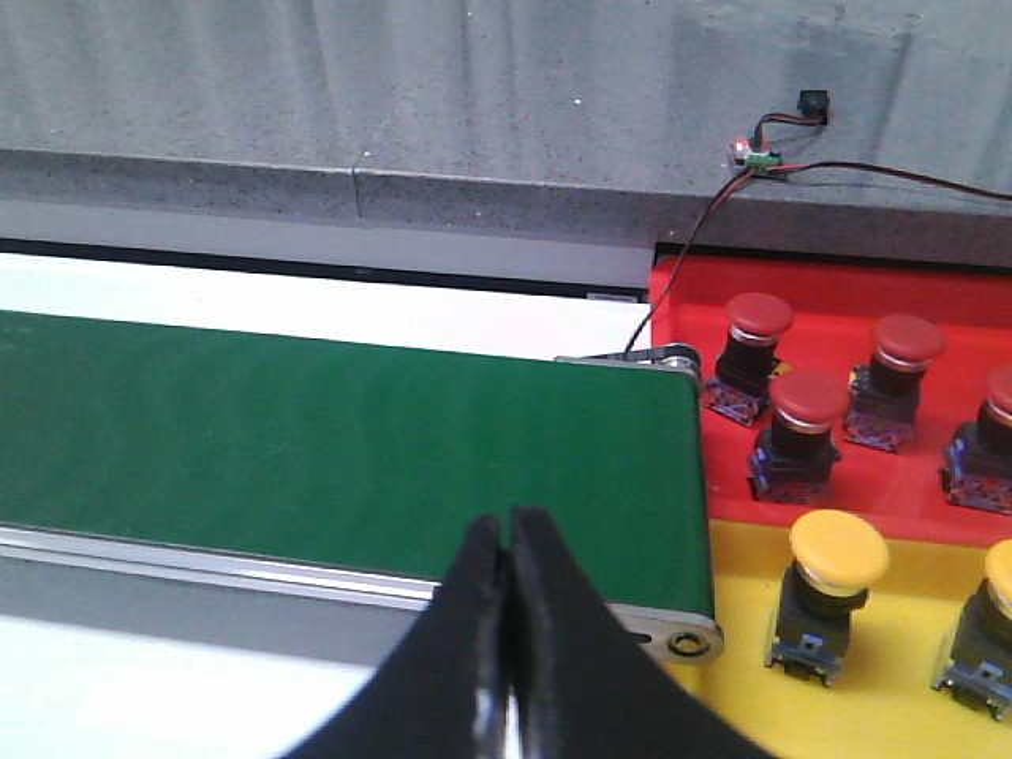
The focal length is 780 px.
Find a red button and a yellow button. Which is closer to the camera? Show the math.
Red button: at (761, 315), depth ≈ 44.3 cm
Yellow button: at (834, 544), depth ≈ 31.6 cm
Comparison: 31.6 < 44.3
Closer to the camera: yellow button
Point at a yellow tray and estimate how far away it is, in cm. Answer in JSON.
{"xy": [883, 710], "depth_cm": 34.0}
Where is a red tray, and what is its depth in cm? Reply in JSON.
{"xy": [838, 299], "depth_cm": 56.8}
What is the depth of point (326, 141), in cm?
59.2
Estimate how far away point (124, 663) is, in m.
0.360
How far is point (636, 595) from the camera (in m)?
0.306
